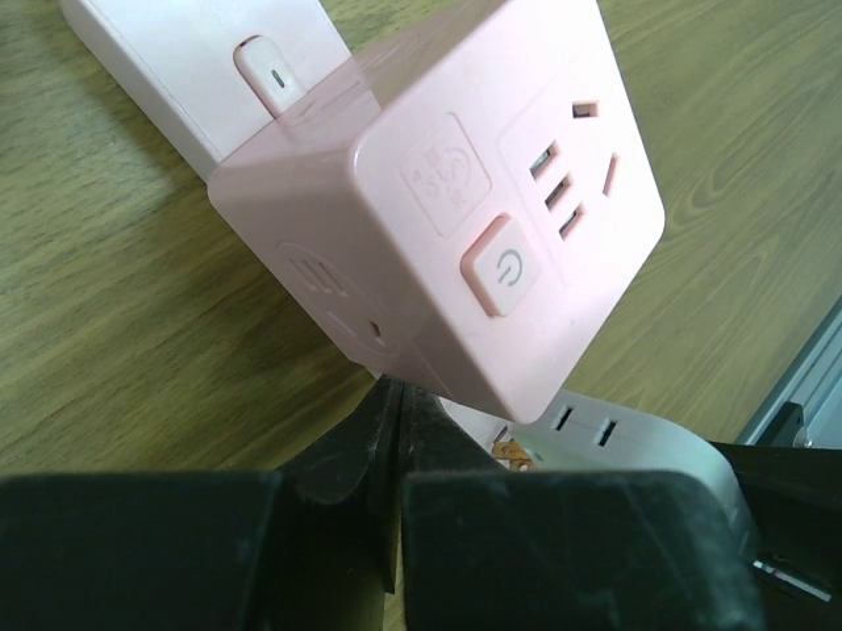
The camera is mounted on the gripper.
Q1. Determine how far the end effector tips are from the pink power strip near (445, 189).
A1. 0.081 m

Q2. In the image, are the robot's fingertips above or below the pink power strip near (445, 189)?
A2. below

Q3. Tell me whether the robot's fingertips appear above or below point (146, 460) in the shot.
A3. above

